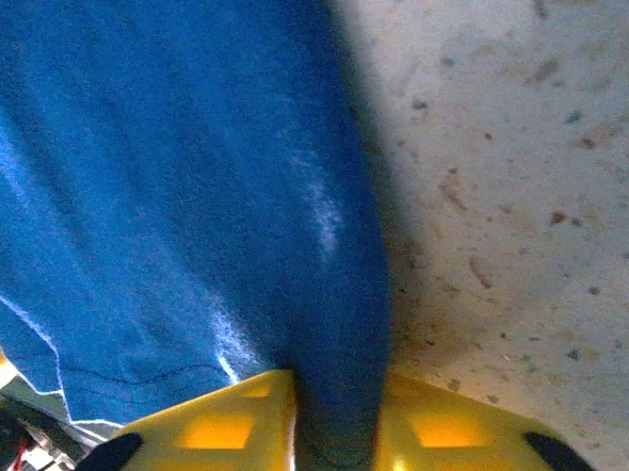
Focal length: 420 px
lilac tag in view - no
